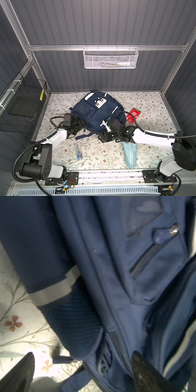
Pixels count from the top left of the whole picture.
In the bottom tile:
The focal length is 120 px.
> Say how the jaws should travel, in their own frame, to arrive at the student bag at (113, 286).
2.9 cm right, 4.5 cm up, 3.3 cm forward
